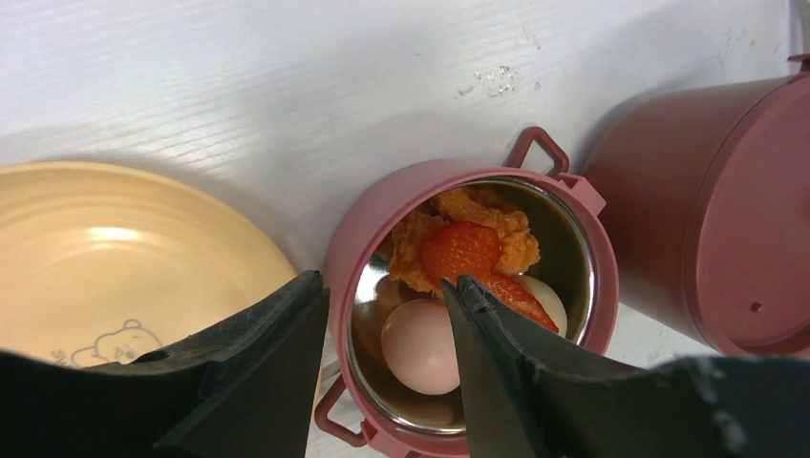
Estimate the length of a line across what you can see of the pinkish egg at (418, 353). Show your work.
Physical size ≈ 5.1 cm
Endpoints: (411, 301), (425, 394)
Apparent size = √((425 - 411)² + (394 - 301)²) = 94 px
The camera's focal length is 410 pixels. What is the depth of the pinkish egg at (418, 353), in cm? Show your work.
Depth = focal length × physical size / apparent size = 410 × 5.1 / 94 = 22.2 cm
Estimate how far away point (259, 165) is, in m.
0.211
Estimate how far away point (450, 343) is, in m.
0.215
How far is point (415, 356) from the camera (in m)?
0.212
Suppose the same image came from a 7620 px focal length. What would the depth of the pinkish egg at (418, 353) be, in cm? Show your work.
Depth = focal length × physical size / apparent size = 7620 × 5.1 / 94 = 413.4 cm
